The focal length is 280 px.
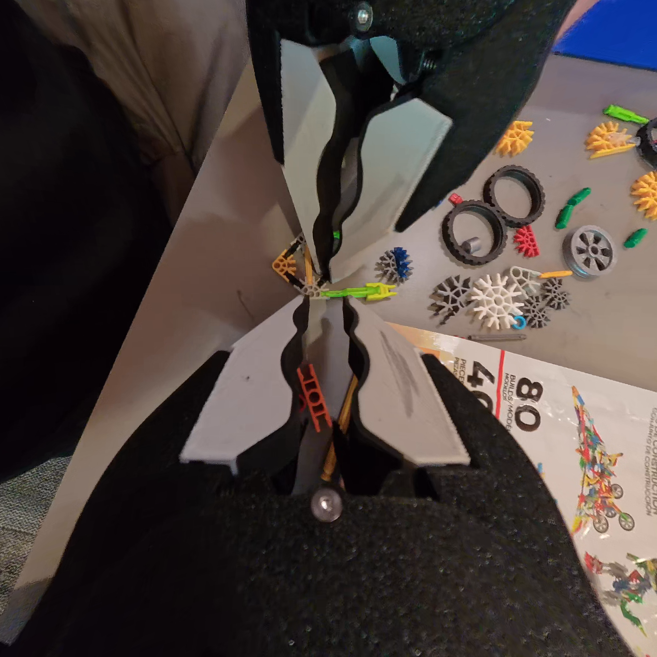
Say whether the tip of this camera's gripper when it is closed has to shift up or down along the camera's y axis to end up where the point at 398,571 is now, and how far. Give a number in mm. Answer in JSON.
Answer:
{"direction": "down", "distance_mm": 53}

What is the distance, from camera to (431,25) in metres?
0.065

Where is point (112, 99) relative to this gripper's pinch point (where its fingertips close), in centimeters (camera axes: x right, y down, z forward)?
(-19.3, -19.0, 9.3)

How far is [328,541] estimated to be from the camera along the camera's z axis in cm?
4.7

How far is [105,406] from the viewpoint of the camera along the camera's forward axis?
0.147 meters

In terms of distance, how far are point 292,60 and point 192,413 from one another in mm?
116

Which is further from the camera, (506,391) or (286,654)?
(506,391)

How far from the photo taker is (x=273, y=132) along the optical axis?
0.373 ft

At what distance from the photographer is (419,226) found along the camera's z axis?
18.8 centimetres

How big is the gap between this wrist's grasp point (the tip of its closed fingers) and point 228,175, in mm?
105

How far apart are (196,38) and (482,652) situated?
0.465 meters

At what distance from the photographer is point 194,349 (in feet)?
0.516

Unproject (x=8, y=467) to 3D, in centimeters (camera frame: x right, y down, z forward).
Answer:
(-23.6, 10.3, 20.4)

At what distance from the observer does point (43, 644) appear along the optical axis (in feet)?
0.129

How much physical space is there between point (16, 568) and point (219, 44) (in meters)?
1.210

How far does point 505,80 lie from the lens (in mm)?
67

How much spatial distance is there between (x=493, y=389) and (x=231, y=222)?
0.189 metres

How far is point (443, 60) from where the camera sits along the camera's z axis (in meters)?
0.071

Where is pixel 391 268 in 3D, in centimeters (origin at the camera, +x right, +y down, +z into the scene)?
(4.0, -3.8, 17.4)

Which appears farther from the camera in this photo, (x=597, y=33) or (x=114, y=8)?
(x=114, y=8)

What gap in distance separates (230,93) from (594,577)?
530 mm

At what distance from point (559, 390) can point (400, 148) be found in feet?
0.592

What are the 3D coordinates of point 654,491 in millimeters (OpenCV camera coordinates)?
(212, 106, 180)

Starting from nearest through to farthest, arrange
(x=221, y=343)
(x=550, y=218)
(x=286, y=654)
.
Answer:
(x=286, y=654)
(x=221, y=343)
(x=550, y=218)

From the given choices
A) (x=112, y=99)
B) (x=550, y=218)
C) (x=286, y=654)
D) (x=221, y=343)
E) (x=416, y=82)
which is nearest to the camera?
(x=286, y=654)

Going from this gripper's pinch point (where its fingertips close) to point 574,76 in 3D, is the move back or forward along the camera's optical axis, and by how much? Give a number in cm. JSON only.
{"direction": "forward", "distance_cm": 7.1}

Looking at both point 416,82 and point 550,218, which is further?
point 550,218
